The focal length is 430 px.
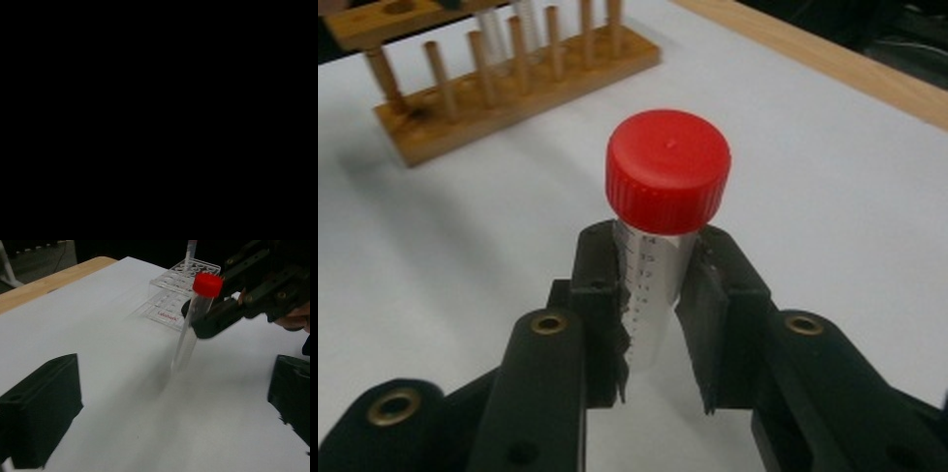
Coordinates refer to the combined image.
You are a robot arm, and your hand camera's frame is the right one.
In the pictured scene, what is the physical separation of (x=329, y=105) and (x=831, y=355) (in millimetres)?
415

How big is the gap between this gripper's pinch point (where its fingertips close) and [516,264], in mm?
155

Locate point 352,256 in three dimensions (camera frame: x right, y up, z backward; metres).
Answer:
(-0.170, -0.012, -0.248)

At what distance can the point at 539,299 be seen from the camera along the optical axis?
235 millimetres

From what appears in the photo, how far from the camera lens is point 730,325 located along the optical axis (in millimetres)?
78

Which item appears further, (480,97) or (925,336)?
(480,97)

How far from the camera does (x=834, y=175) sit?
307mm

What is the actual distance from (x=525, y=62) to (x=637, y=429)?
0.267 metres

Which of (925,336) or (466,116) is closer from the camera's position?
(925,336)

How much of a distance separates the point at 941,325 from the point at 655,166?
0.797 feet

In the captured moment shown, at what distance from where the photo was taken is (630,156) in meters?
0.065

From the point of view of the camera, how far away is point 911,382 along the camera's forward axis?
0.216 metres

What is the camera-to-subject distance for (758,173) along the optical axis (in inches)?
12.03

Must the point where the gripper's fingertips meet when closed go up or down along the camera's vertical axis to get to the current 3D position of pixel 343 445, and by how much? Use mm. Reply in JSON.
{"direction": "down", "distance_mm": 17}

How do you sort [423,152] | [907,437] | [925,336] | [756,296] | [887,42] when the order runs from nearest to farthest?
1. [907,437]
2. [756,296]
3. [925,336]
4. [423,152]
5. [887,42]

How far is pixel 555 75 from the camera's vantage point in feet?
1.126

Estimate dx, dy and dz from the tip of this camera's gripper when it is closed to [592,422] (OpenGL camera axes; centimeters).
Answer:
(-2.1, -7.8, -8.4)

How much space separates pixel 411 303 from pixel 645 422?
0.142m

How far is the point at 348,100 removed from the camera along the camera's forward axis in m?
0.344

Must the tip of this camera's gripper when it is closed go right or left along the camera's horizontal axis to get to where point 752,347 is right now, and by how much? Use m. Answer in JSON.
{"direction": "right", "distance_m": 0.020}

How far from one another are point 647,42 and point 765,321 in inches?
14.42

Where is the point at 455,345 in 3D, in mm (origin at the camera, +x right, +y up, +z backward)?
(-93, -57, -216)

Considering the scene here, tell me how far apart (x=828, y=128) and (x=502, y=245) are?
262 mm

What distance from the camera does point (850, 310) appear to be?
0.789ft

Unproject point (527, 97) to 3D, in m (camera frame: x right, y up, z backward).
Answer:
(-0.083, 0.109, -0.332)

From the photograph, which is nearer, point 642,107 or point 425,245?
point 425,245

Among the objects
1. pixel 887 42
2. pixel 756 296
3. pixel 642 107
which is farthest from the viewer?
pixel 887 42
